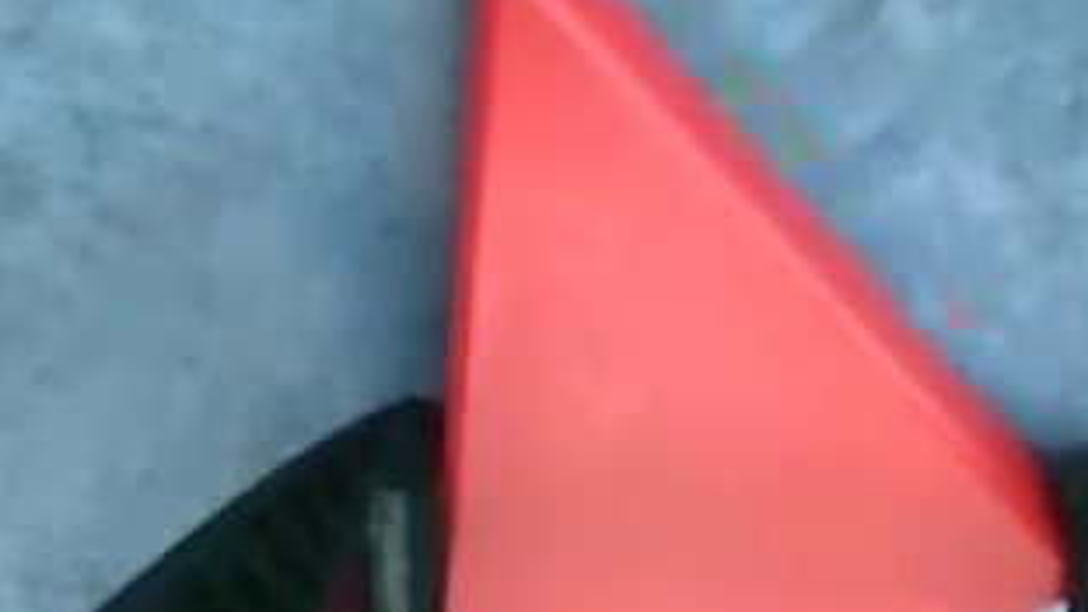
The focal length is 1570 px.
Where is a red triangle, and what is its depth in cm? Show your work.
Position in the image: (739, 508)
Edge pixels: (453, 387), (1004, 426)
Apparent size = sqrt((1004 - 453)**2 + (426 - 387)**2) = 552 px
Actual size ~ 3.7 cm
Distance from the camera = focal length * actual size / apparent size = 1570 * 3.7 / 552 = 10.5 cm
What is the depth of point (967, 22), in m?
0.09
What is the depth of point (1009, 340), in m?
0.11
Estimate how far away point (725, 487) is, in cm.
10.4
